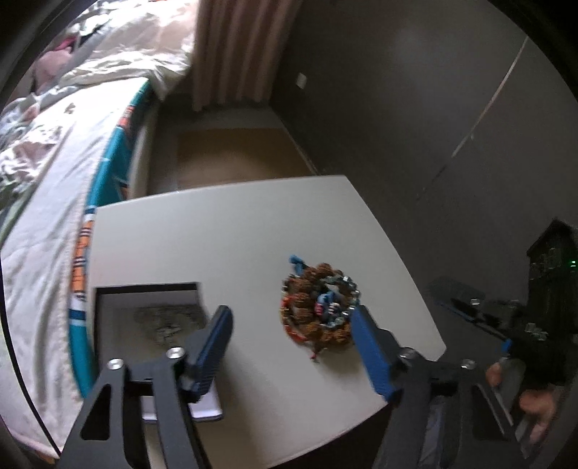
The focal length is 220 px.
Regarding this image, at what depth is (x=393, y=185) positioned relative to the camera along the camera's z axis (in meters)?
0.71

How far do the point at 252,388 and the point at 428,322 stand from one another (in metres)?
0.26

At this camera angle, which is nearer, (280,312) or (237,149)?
(280,312)

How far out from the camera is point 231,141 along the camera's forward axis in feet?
3.69

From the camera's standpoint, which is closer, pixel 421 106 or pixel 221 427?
pixel 221 427

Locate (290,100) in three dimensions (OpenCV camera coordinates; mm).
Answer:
(2, -975, 1209)

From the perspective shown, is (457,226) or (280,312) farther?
(457,226)

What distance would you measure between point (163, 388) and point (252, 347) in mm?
167

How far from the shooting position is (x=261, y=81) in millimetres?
1240

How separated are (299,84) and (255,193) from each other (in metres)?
1.21

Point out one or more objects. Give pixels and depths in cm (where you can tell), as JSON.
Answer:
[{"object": "open black box", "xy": [149, 318], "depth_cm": 18.7}, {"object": "bracelets", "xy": [319, 308]}]

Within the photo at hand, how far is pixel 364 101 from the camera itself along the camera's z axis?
72.0cm

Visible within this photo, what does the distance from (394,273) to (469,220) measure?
1.291 feet

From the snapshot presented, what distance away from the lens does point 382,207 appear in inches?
30.55

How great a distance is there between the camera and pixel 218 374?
0.611ft

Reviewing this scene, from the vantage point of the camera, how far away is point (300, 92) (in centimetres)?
109.3

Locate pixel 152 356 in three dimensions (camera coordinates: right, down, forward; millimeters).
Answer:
(-134, 103, 168)

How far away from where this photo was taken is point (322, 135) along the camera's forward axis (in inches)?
40.02
